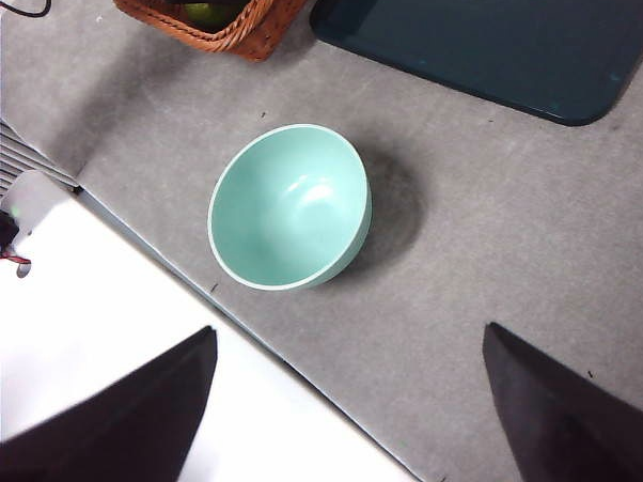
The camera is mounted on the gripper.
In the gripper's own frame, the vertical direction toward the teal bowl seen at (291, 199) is down.
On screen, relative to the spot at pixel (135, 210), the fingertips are lower.
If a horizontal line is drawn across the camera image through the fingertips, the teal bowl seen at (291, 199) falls above it.
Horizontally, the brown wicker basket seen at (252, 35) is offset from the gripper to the left.
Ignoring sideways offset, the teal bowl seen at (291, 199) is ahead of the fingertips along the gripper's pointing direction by 26 centimeters.
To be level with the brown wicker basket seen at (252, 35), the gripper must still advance 34 centimeters.
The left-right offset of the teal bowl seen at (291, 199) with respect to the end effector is 5 centimeters left.
